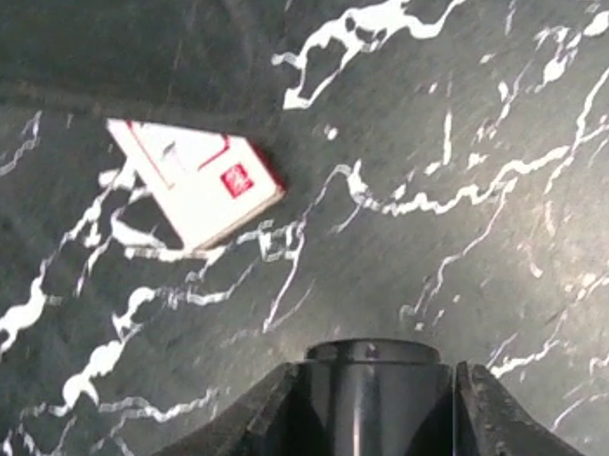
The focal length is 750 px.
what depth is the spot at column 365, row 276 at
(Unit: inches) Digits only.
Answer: 10.7
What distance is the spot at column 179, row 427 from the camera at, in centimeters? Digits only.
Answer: 28.2
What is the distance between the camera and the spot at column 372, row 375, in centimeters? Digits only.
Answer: 13.2
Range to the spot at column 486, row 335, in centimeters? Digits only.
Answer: 26.3
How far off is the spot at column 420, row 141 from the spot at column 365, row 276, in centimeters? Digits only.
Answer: 5.2
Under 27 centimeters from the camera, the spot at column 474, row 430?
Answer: Yes.
